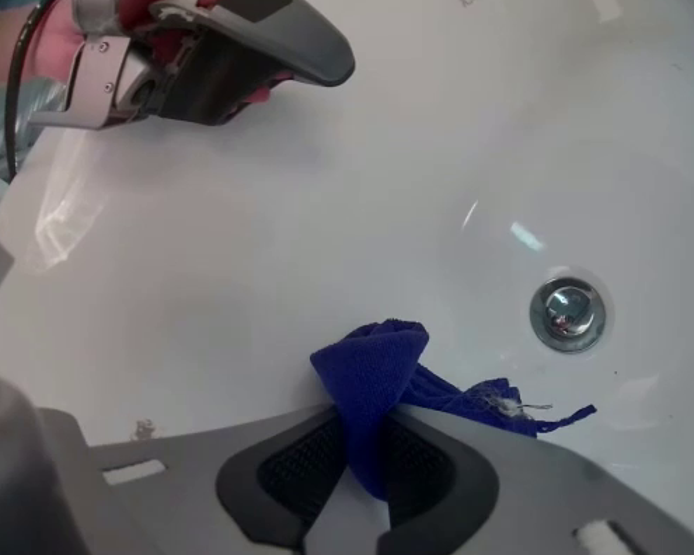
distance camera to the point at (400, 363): 9.3cm
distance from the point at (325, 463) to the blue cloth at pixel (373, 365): 5.1cm
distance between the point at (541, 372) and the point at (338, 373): 18.0cm
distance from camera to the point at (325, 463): 7.4cm
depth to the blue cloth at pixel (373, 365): 9.2cm
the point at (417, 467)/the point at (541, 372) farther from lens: the point at (541, 372)
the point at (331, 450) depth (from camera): 7.7cm
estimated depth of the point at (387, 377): 9.0cm
